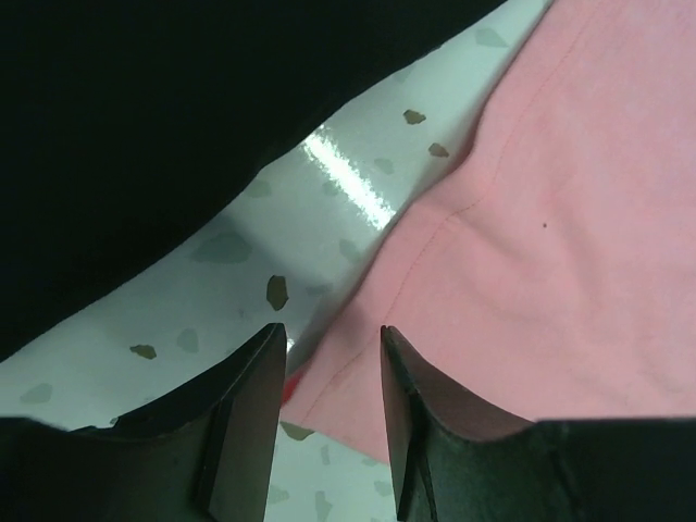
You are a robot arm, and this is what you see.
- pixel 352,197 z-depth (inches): 6.3
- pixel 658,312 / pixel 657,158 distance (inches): 3.4
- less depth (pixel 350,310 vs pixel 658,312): pixel 350,310
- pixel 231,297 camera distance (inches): 6.1
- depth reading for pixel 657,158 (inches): 7.9
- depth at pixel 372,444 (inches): 7.6
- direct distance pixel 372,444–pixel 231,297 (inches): 3.8
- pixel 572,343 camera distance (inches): 8.5
